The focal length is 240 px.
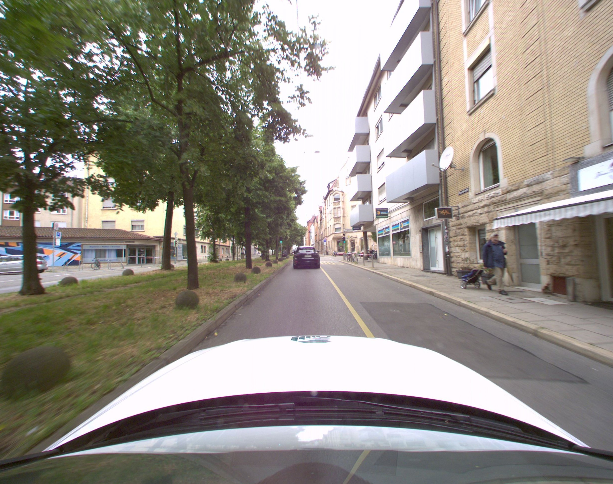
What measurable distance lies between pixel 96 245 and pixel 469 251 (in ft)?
111

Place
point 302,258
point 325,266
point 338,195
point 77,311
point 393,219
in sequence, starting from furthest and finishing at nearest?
point 338,195
point 325,266
point 393,219
point 302,258
point 77,311

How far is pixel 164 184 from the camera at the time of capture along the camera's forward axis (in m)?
6.50

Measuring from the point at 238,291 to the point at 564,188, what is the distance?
9.19 metres

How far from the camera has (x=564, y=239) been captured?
6.10 m

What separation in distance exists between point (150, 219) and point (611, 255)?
38.0 metres

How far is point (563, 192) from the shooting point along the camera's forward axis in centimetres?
612

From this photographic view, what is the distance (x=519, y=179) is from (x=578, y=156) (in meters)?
1.60

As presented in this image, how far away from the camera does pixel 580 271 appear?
229 inches

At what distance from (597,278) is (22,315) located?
41.8ft

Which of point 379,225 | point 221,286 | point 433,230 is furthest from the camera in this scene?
point 379,225

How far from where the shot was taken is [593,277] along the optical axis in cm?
579

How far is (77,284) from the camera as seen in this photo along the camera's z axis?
30.9 ft

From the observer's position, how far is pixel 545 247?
21.7 ft

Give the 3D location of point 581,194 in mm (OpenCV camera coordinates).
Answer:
(6409, -1086, 5628)

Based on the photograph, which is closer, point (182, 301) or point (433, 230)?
point (182, 301)

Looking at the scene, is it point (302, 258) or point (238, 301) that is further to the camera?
point (302, 258)

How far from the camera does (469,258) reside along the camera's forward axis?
976 cm

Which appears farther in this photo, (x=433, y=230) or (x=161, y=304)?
(x=433, y=230)

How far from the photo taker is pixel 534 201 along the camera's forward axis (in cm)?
689

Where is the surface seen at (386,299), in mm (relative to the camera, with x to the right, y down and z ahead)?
(2295, 1638, 6929)

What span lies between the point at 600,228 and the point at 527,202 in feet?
5.49

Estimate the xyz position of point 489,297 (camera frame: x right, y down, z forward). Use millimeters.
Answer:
(4901, 1471, 6465)
